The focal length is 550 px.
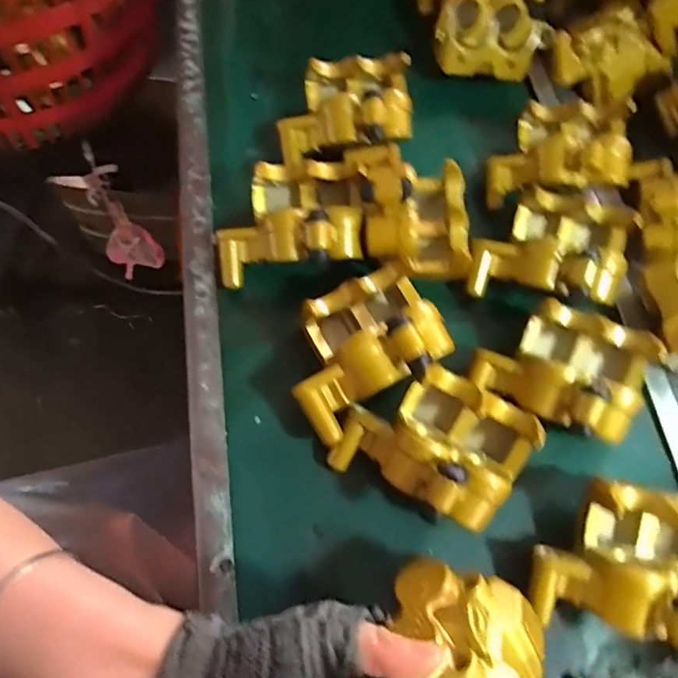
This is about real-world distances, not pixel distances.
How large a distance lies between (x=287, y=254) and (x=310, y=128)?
112mm

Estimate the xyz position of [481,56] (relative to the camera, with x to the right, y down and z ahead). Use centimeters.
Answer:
(11.0, -21.8, 42.9)

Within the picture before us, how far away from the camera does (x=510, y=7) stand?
44.0 centimetres

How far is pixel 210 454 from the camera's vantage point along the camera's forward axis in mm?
323

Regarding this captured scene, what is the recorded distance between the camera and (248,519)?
0.311m

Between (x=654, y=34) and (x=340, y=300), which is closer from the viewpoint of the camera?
(x=340, y=300)

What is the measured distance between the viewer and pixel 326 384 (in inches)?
12.30

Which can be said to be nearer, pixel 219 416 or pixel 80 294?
pixel 219 416

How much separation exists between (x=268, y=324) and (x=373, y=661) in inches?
7.93

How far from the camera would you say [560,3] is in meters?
0.505

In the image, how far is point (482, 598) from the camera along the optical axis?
255 mm

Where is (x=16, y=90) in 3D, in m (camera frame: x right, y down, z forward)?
(-0.351, -0.270, 0.598)

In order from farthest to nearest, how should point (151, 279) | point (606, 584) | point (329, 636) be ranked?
point (151, 279) → point (606, 584) → point (329, 636)

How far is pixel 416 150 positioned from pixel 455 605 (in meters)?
0.371

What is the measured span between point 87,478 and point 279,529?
0.772ft

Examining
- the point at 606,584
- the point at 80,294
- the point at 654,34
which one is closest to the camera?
the point at 606,584

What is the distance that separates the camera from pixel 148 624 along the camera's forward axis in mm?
236

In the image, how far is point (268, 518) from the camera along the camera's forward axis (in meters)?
0.311

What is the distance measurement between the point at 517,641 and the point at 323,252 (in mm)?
222

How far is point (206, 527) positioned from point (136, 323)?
988 mm

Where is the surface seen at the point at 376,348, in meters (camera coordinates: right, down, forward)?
(0.020, 0.005, 0.299)

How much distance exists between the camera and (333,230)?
340mm

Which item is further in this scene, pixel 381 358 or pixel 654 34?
pixel 654 34
